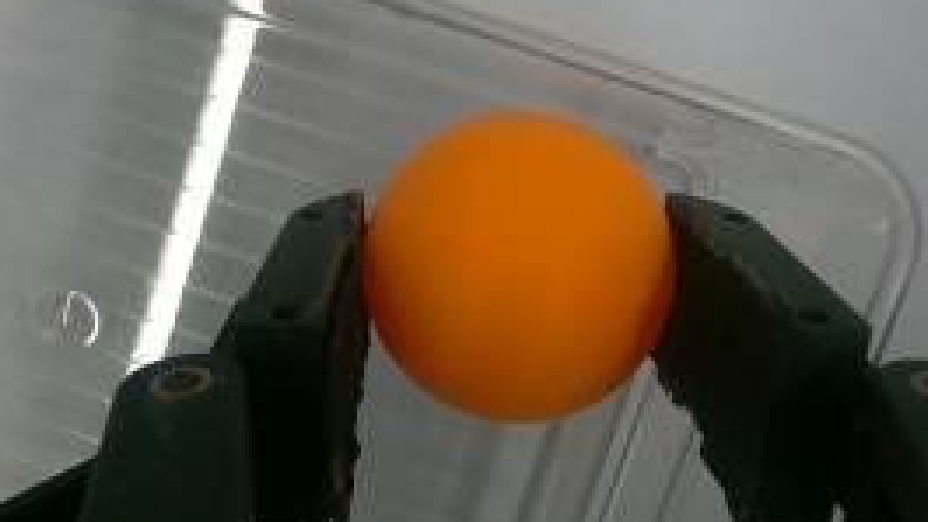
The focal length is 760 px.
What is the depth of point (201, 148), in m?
0.16
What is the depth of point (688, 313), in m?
0.09
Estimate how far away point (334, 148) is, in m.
0.16
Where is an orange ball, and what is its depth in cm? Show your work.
Location: (516, 232)
Endpoints: (365, 266), (674, 266)
Apparent size = 674 - 365 = 309 px
Actual size ~ 3.6 cm
Distance from the camera = focal length * actual size / apparent size = 760 * 3.6 / 309 = 8.9 cm
